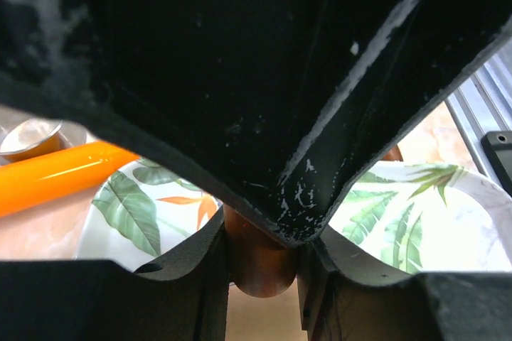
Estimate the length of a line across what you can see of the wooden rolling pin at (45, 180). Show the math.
Physical span ≈ 3.1 cm
Endpoints: (38, 157), (52, 199)
Span in the image = √((52 - 38)² + (199 - 157)²) = 44 px
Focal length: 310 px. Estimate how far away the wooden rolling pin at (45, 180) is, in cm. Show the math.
Depth = focal length × physical span / span in the image = 310 × 3.1 / 44 = 21.8 cm
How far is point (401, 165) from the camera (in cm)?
25.8
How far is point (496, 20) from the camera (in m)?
0.047
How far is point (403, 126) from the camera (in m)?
0.064
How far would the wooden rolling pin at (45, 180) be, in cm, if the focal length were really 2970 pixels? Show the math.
Depth = focal length × physical span / span in the image = 2970 × 3.1 / 44 = 209.2 cm
